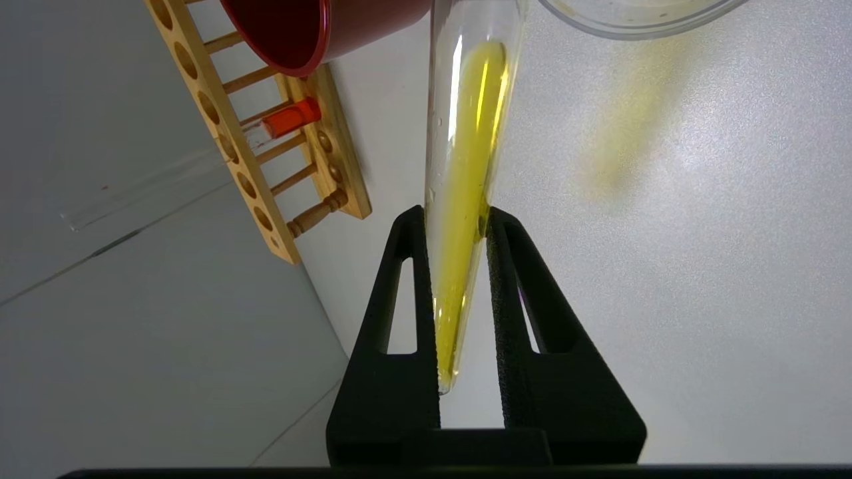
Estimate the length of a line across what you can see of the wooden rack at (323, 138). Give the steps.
True size ~ 9.4 cm
Edges: (212, 136), (331, 76)
Apparent size = sqrt((331 - 212)**2 + (136 - 76)**2) = 133 px
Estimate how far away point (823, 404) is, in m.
0.192
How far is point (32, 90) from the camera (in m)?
0.372
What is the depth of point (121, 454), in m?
0.521
